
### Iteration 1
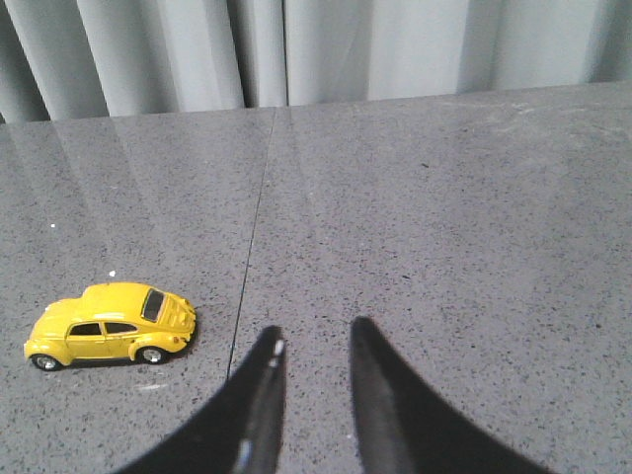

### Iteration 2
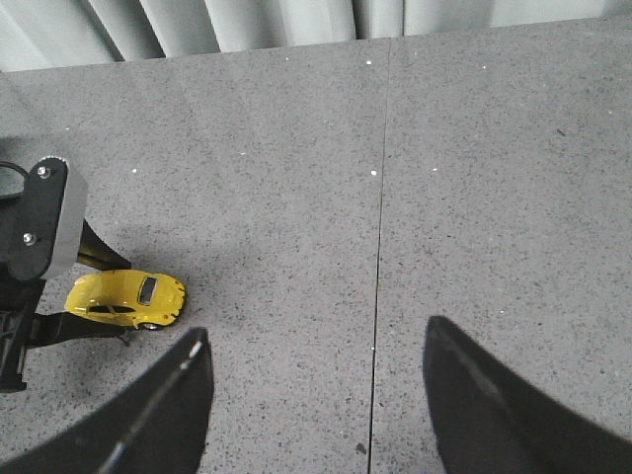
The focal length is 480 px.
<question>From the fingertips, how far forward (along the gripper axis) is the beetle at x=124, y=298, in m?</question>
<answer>0.249 metres</answer>
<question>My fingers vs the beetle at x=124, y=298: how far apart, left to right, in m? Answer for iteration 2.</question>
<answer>Left by 0.157 metres</answer>
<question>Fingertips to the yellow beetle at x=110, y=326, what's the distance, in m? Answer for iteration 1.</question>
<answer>0.225 metres</answer>
